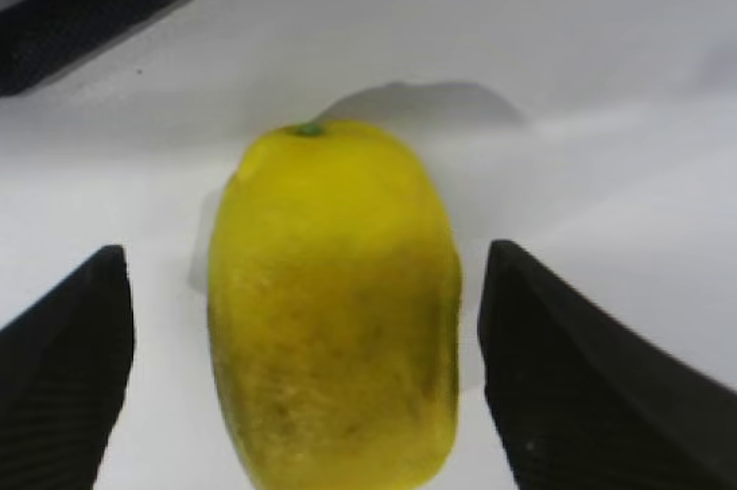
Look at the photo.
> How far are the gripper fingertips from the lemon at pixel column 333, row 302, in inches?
0.4
